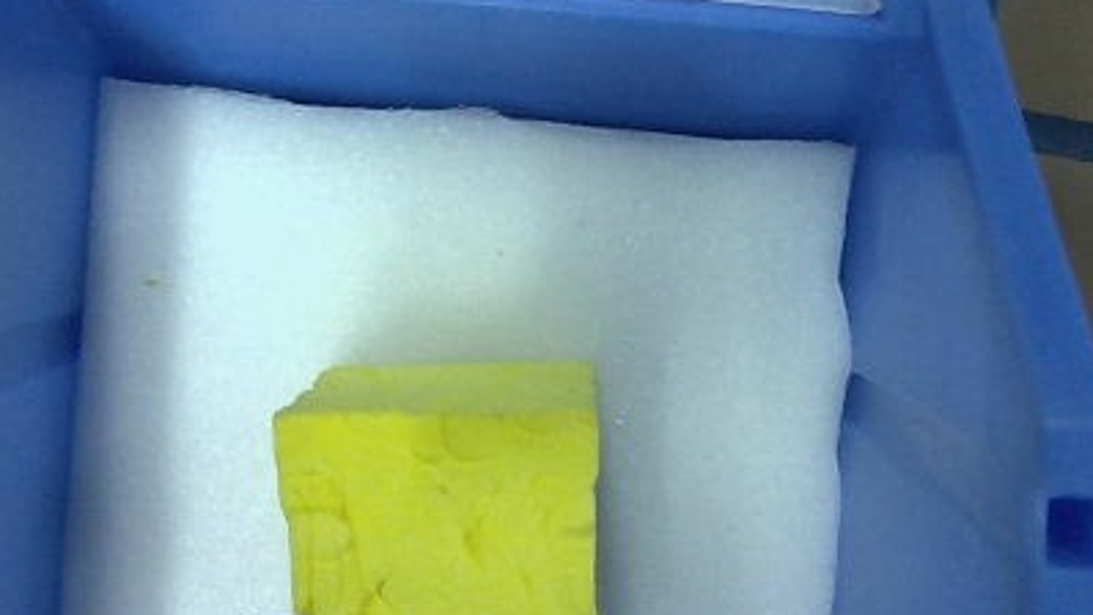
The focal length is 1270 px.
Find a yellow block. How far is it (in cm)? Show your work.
Location: (435, 481)
Edge pixels: (293, 566), (595, 555)
Span in pixels = sqrt((595 - 293)**2 + (566 - 555)**2) = 302 px
True span ~ 5.3 cm
Depth = focal length * true span / span in pixels = 1270 * 5.3 / 302 = 22.3 cm
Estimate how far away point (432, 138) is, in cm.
28.2
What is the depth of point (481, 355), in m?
0.282
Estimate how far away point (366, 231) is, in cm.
28.1
